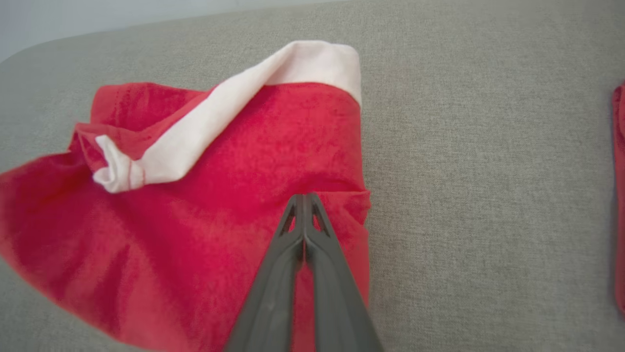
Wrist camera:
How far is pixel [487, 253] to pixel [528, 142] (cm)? Roughly 8.2cm.
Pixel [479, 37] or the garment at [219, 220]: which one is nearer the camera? The garment at [219, 220].
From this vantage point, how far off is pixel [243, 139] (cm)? Roughly 11.8cm.
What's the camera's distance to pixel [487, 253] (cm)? Roughly 12.5cm.
